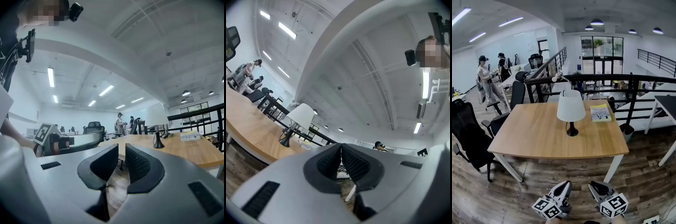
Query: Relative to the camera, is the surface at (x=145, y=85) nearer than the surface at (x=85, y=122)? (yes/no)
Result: yes
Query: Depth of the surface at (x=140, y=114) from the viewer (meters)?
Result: about 5.83 m
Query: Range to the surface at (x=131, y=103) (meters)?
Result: about 6.62 m
